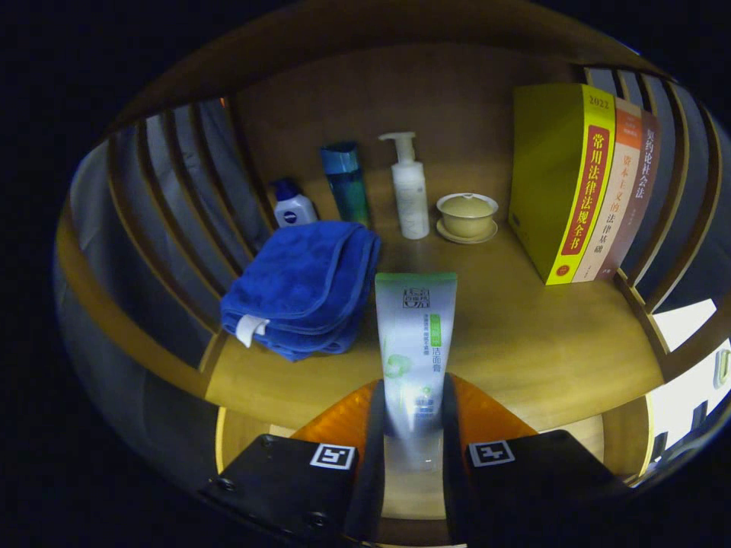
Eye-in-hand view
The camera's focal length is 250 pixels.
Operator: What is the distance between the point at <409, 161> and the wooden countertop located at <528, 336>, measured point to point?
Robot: 31 cm
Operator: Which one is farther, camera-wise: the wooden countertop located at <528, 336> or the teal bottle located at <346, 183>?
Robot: It's the teal bottle.
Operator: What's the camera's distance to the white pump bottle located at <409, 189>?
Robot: Estimated at 35 cm.
